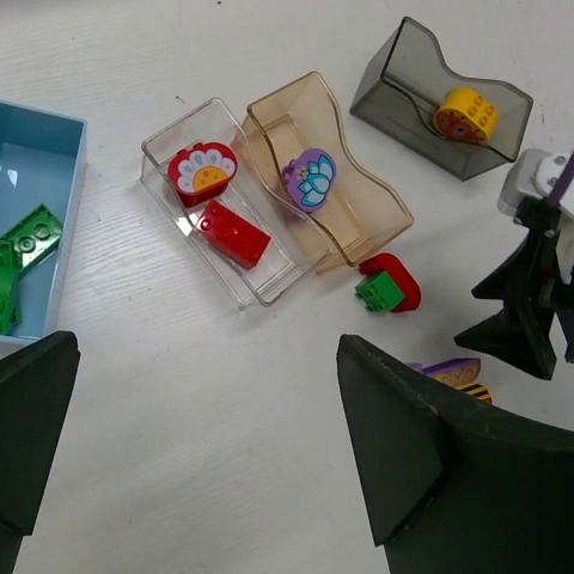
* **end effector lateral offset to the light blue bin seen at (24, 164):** 16.3 cm to the left
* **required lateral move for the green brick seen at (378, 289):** Right
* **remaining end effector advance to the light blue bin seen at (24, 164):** 24.9 cm
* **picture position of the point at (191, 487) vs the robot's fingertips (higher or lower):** Lower
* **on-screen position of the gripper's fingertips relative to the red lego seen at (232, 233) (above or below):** Below
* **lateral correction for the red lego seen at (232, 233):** Right
